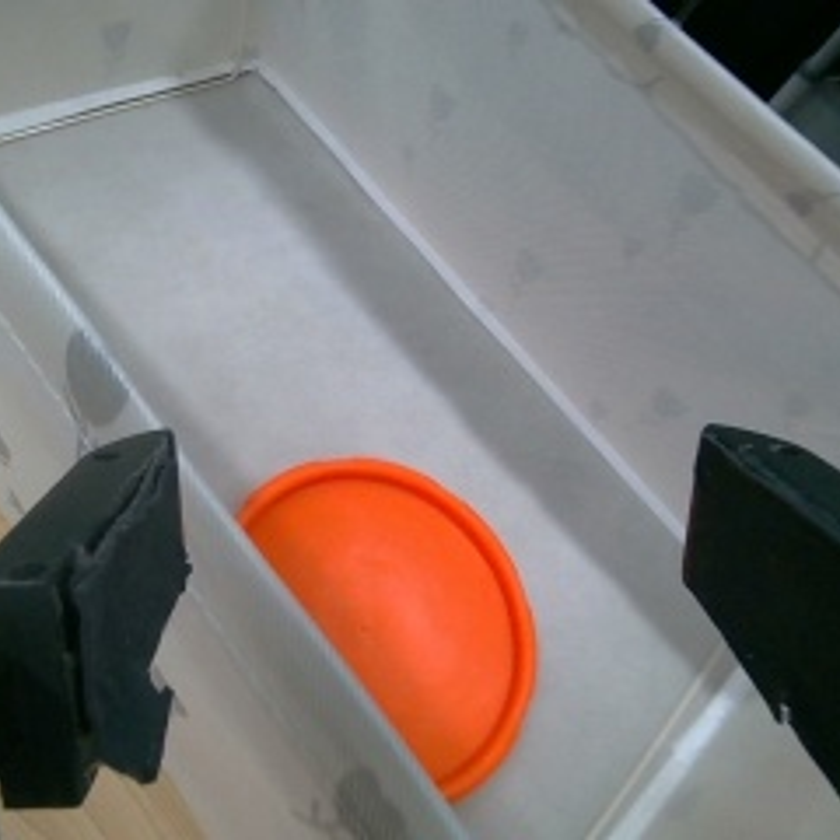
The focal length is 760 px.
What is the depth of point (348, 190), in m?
0.456
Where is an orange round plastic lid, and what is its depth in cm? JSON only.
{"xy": [393, 607], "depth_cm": 33.6}
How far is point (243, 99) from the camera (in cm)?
46.8
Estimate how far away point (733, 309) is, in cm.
33.6
